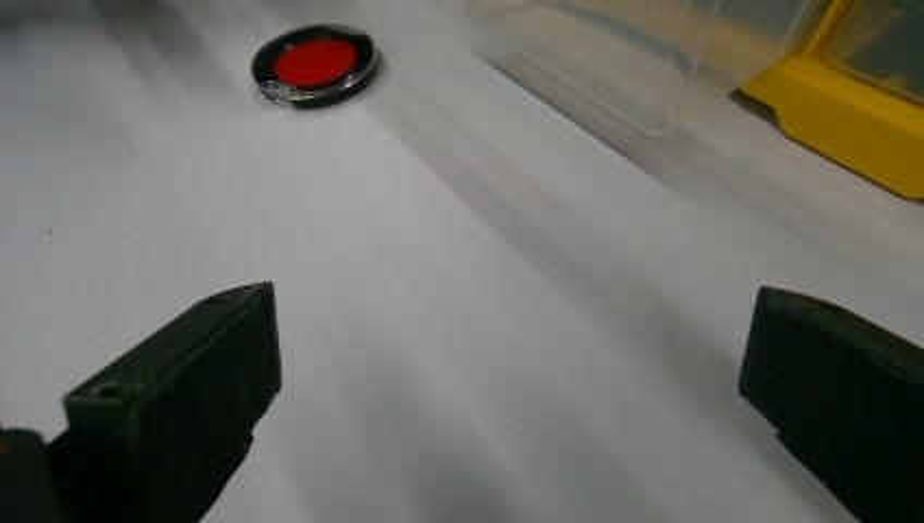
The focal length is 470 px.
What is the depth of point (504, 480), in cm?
12.6
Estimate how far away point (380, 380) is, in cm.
14.4
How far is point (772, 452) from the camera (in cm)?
12.8
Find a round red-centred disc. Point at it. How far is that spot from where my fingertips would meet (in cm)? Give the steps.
Where the fingertips would meet: pixel (498, 297), depth ≈ 11.2 cm
Round red-centred disc: pixel (317, 59), depth ≈ 23.1 cm
Ahead = object depth - fingertip depth = 23.1 - 11.2 = 11.9 cm
Right of the fingertips ≈ -7.9 cm
Down from the fingertips ≈ -10.8 cm
Distance = √(ahead² + right² + down²) = √(11.9² + (-7.9)² + (-10.8)²) = 17.9 cm
